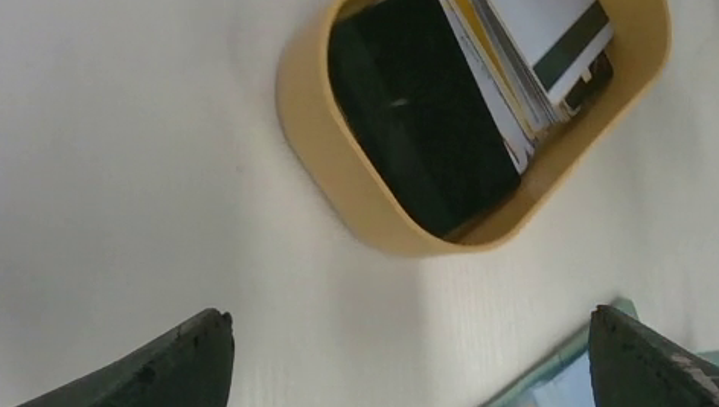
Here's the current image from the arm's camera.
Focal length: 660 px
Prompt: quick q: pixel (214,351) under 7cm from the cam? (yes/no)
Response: no

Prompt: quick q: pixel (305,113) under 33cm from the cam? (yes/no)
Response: yes

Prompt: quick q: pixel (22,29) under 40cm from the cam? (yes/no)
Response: yes

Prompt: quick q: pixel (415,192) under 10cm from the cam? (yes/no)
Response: no

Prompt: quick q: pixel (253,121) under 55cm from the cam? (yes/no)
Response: yes

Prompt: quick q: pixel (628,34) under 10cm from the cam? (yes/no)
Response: no

